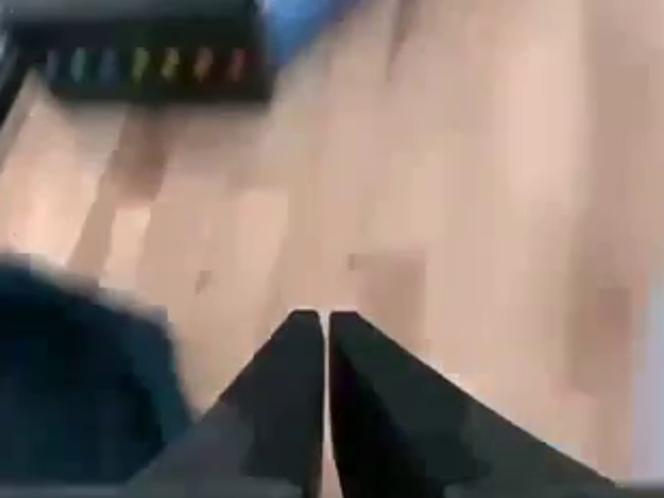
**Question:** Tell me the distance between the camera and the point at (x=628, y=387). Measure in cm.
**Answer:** 38.3

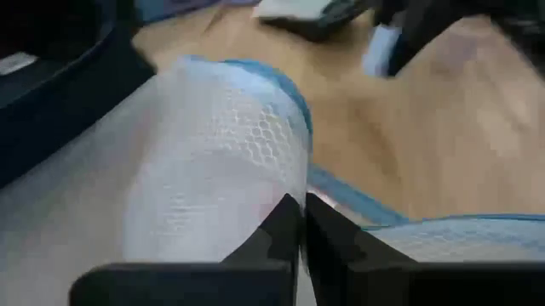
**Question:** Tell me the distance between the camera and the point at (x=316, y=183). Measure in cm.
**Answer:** 21.9

